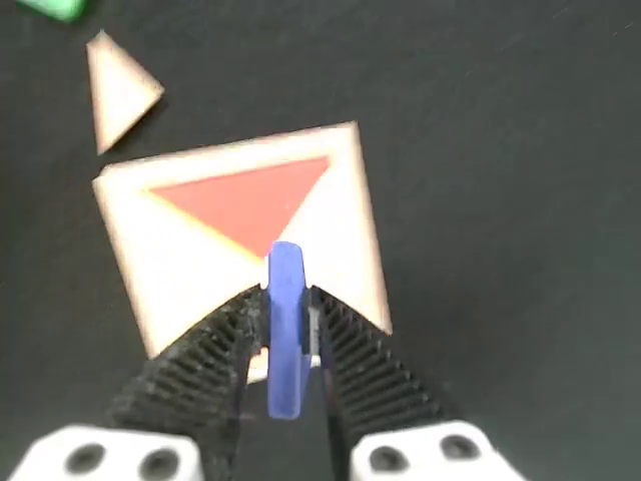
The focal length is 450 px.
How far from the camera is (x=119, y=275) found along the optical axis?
228 millimetres

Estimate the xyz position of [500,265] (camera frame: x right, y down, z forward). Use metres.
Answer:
(0.110, 0.019, 0.271)

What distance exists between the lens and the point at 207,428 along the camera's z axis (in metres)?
0.081

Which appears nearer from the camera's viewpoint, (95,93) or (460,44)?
(95,93)

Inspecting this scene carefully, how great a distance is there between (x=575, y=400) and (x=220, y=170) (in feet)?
0.908

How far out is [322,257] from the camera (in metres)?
0.247

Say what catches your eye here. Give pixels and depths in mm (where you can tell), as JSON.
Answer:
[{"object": "red triangle", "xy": [241, 195], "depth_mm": 231}, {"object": "tan triangle", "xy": [115, 89], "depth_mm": 210}, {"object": "green square", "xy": [50, 9]}, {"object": "square wooden tray", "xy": [121, 242], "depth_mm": 224}]

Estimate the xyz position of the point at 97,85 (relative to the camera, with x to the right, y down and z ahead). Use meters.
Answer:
(-0.099, -0.067, 0.208)

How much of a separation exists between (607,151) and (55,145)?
30.1cm

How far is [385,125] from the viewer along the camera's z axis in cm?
24.0

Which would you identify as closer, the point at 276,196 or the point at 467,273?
the point at 276,196

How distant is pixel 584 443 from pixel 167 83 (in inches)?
13.90

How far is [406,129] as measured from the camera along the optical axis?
0.242 meters

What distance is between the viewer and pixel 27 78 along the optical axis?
20.1cm

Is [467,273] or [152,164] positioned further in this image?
[467,273]

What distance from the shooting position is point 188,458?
2.84 inches

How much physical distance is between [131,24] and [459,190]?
0.605ft

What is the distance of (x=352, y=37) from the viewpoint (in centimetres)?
22.8
